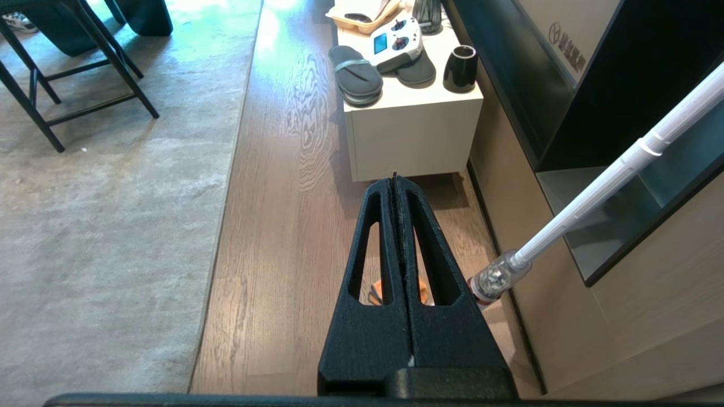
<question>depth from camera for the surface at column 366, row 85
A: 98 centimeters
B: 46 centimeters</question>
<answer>A</answer>
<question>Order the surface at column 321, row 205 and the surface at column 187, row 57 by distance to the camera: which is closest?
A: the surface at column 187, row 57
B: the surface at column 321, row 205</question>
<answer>B</answer>
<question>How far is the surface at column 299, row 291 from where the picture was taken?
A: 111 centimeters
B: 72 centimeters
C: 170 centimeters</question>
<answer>A</answer>
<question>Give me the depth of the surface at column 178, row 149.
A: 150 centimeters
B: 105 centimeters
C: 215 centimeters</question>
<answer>A</answer>
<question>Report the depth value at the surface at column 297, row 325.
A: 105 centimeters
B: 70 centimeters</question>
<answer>A</answer>
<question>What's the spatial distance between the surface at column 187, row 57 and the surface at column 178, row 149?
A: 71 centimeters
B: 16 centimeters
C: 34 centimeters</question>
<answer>A</answer>
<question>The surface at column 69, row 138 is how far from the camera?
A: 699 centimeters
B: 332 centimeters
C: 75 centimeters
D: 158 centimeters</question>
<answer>D</answer>
